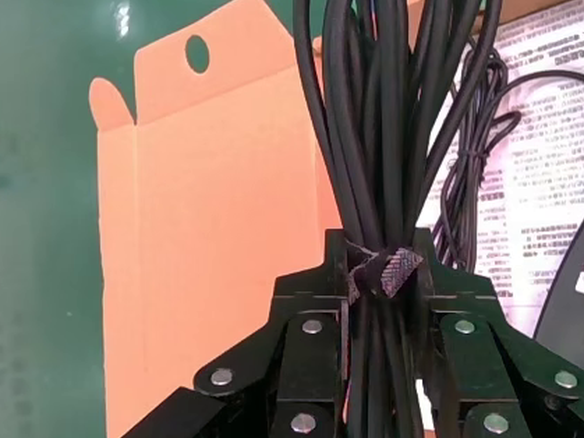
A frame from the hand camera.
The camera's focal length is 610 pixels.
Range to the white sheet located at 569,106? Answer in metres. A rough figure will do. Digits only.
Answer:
0.25
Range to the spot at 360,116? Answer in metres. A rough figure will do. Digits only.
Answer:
0.15
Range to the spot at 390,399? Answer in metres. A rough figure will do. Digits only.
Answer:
0.15
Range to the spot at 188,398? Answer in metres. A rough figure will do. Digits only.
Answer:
0.10
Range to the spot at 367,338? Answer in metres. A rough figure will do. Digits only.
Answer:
0.15
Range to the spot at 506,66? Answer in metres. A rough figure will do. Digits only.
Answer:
0.28
